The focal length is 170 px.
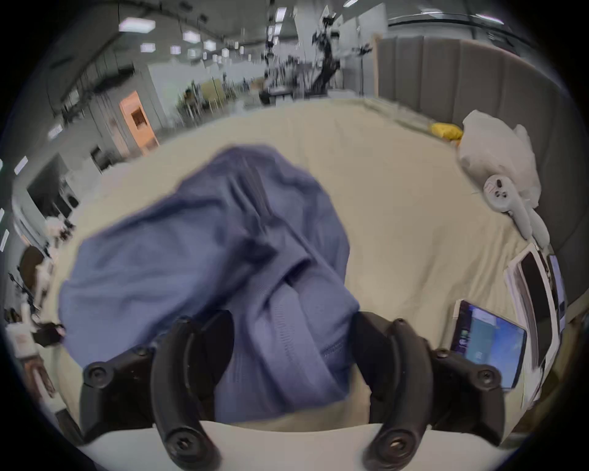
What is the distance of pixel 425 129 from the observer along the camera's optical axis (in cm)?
30.9

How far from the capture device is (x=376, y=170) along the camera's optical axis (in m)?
0.216

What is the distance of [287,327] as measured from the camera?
3.83 inches

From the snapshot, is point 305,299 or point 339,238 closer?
point 305,299

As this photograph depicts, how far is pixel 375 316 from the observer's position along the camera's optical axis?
0.089 metres

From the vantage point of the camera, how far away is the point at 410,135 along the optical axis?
0.295 metres

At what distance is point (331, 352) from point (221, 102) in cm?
721.8

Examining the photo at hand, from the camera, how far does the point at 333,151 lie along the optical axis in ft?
0.858

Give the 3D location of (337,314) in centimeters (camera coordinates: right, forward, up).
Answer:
(2.8, 10.4, -5.1)

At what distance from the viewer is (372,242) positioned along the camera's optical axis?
14.8 centimetres

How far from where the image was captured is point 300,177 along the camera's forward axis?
7.55 inches

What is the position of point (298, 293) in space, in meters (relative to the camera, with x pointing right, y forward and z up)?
(0.003, 0.113, -0.039)

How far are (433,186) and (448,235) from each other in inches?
3.44

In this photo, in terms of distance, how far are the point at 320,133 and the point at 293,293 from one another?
0.327 metres

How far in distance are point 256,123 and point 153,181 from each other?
331mm

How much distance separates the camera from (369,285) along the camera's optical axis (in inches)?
4.88

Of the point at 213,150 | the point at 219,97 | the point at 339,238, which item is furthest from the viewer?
the point at 219,97

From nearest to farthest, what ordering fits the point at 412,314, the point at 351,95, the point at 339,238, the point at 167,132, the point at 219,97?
the point at 412,314 < the point at 339,238 < the point at 351,95 < the point at 167,132 < the point at 219,97

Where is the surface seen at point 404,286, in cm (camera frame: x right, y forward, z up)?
(8.8, 11.8, -4.0)

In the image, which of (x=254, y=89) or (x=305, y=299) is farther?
(x=254, y=89)

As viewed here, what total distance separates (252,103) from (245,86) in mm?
2299

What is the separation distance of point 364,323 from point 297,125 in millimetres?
423
